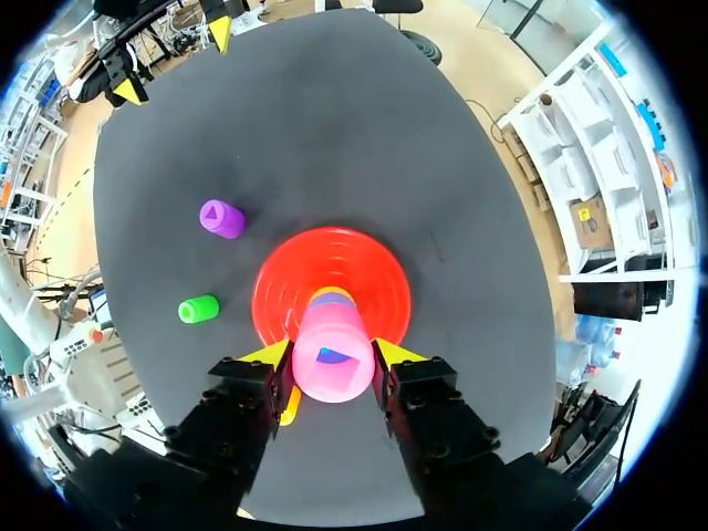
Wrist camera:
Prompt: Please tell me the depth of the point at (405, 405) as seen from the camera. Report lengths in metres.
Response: 0.065

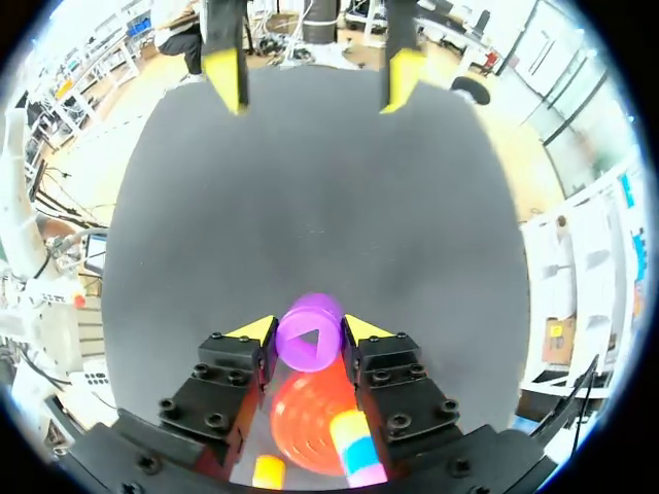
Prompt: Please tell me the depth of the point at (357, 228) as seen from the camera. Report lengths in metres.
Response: 0.231

